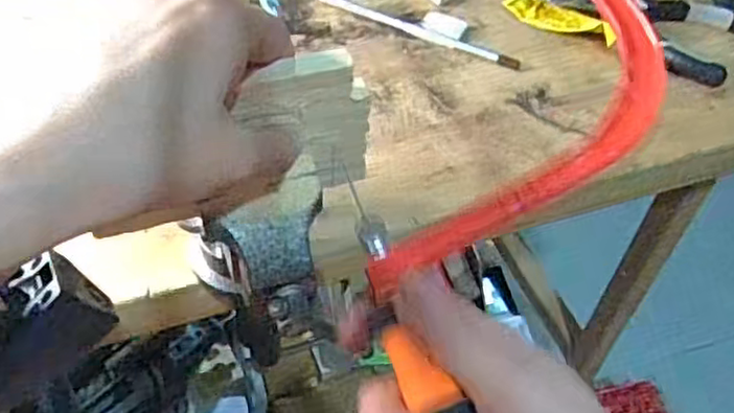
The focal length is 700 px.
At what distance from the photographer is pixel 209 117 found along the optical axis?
0.218 m

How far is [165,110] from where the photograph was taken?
0.681 ft

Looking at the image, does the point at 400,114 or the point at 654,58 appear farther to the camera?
the point at 400,114

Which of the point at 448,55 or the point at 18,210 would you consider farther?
the point at 448,55

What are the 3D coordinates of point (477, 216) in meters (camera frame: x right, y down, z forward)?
(0.042, 0.004, 0.266)

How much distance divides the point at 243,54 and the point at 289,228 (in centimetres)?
8.5

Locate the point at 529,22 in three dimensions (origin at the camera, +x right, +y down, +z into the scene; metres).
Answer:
(0.127, -0.144, 0.544)

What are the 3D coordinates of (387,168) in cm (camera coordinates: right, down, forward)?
(1.3, -2.3, 43.4)

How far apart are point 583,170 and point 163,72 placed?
155 mm

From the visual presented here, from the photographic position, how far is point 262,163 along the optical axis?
24.1cm

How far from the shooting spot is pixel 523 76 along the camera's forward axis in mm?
496

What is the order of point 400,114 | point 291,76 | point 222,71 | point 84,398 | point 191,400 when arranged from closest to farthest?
point 222,71
point 291,76
point 400,114
point 84,398
point 191,400

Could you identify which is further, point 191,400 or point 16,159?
point 191,400

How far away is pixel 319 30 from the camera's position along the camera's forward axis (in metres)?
0.523

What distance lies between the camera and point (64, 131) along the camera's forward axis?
0.197m

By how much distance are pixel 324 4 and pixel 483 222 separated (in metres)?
0.329

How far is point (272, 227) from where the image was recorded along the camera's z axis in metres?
0.286

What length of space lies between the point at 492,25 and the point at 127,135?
0.393 meters

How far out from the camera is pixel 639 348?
1468 mm

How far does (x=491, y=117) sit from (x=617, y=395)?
1.792ft

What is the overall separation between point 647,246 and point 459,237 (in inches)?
18.45

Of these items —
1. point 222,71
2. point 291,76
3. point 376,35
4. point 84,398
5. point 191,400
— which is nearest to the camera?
point 222,71

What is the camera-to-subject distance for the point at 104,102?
20.0 cm
